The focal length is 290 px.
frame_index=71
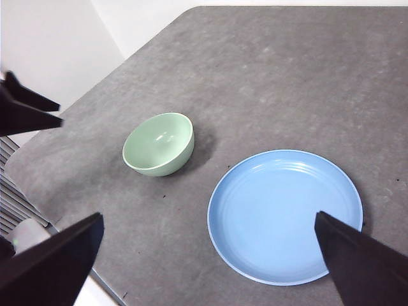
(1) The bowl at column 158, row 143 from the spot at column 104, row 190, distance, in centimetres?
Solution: 13.7 cm
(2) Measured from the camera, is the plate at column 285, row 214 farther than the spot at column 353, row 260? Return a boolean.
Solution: true
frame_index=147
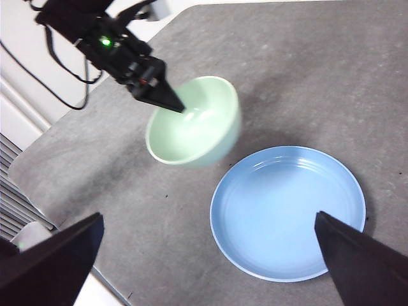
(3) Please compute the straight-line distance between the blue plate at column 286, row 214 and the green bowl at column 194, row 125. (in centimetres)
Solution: 19.3 cm
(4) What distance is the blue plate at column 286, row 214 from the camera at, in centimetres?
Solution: 39.5 cm
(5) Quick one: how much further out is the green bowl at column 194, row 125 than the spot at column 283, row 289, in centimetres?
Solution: 11.7 cm
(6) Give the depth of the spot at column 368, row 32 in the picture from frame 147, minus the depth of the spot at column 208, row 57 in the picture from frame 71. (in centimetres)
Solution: -16.2 cm
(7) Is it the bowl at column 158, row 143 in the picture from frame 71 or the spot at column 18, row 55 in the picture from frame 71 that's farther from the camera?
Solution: the spot at column 18, row 55 in the picture from frame 71
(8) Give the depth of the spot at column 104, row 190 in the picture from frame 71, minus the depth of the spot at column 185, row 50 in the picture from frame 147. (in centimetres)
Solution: -25.4 cm
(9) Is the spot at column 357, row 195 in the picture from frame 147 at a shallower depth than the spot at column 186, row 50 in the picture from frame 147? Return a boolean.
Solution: true
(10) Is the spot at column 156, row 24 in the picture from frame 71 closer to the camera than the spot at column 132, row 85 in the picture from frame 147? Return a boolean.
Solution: false
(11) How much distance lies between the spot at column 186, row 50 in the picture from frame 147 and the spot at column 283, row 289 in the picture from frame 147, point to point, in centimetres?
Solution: 65.9 cm
